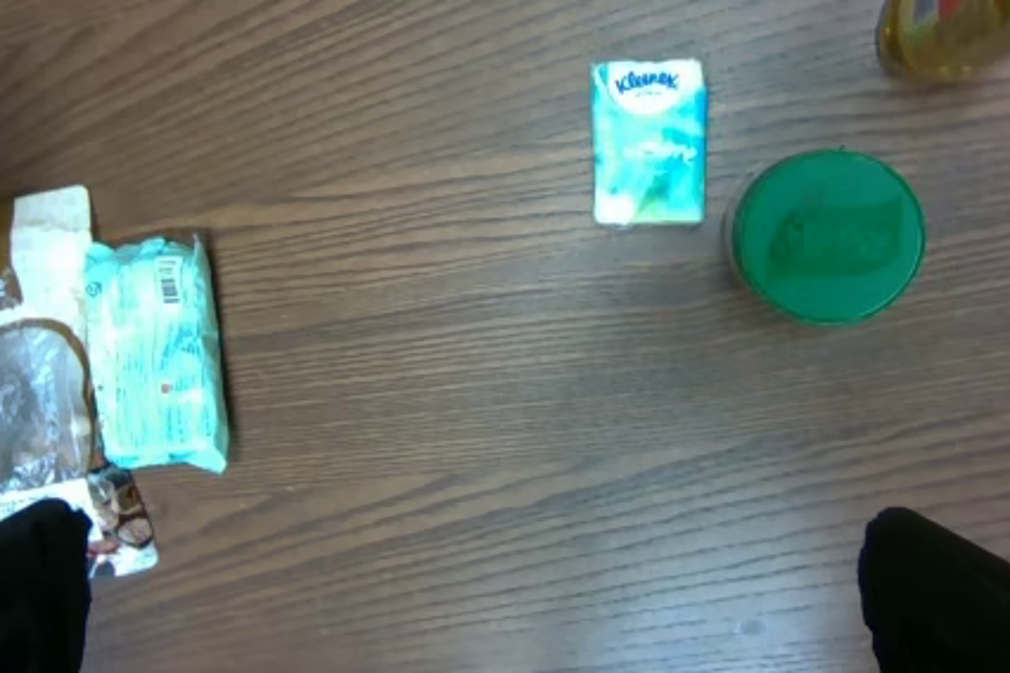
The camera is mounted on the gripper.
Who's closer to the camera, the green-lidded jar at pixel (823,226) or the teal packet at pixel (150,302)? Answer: the green-lidded jar
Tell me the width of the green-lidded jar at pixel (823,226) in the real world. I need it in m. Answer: 0.066 m
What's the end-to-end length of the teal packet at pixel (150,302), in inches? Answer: 4.7 in
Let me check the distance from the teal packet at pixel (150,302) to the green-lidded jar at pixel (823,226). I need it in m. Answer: 0.339 m
